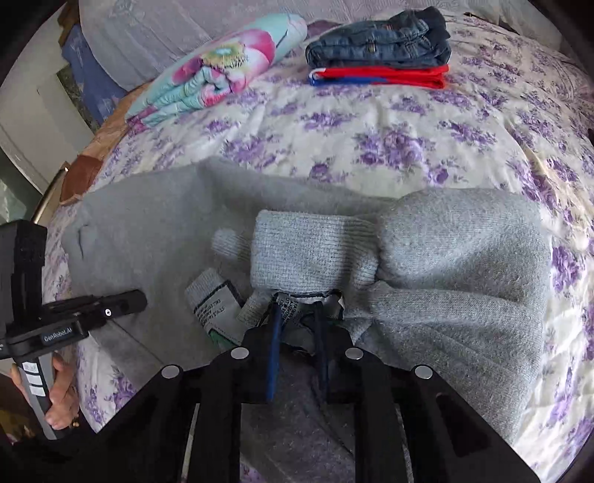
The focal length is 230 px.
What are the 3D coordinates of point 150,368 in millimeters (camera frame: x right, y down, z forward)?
(-114, 88, 133)

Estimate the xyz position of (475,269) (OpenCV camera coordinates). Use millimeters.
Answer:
(86, 8, 87)

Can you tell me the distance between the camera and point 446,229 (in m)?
0.083

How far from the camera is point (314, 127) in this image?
0.748 feet

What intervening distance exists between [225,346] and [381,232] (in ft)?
0.339

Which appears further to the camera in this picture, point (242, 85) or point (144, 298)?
point (242, 85)

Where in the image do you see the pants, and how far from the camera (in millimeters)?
(312, 256), 107 millimeters

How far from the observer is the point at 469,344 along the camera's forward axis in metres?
0.081

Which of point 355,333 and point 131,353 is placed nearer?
point 355,333

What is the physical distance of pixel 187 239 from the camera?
18.0 centimetres

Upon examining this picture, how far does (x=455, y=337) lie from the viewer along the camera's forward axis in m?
0.085

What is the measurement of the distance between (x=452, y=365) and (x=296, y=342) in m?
0.080

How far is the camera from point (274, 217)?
112 millimetres

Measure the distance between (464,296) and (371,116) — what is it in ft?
0.715

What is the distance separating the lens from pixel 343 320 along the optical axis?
0.107 metres

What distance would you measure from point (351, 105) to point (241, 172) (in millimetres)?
172

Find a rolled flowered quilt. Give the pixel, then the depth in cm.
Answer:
(223, 70), 28.8 cm

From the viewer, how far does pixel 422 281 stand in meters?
0.093

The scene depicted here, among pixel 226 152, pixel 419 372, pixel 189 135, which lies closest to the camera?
pixel 419 372
